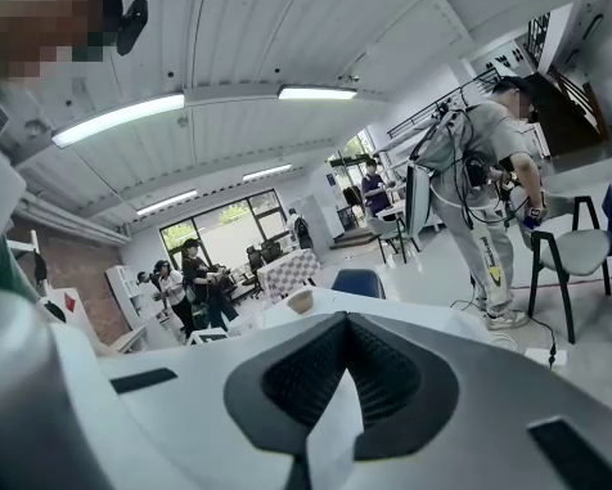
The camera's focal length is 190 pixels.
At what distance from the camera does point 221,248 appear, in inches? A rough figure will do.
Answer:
188in
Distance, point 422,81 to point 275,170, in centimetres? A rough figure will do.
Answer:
361cm
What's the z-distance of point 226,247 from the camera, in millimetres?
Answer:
4800mm
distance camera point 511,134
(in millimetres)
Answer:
446mm
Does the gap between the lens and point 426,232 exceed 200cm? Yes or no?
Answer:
yes
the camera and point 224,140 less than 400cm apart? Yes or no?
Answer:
yes
